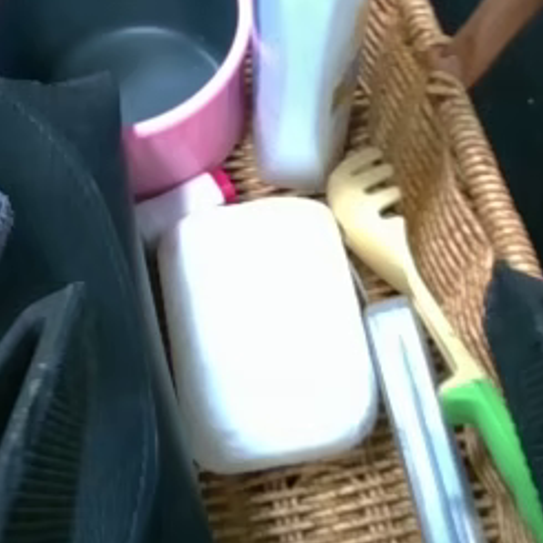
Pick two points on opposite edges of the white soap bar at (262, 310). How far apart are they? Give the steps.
Real size ≈ 8.4 cm
Edges: (244, 205), (290, 465)
Apparent size = √((290 − 244)² + (465 − 205)²) = 264 px
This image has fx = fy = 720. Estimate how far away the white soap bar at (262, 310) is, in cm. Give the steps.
Depth = focal length × real size ÷ apparent size = 720 × 8.4 ÷ 264 = 22.9 cm
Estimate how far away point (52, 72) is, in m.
0.271
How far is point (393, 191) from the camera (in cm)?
23.6
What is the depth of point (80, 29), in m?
0.272
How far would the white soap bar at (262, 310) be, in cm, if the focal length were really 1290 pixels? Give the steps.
Depth = focal length × real size ÷ apparent size = 1290 × 8.4 ÷ 264 = 41.0 cm
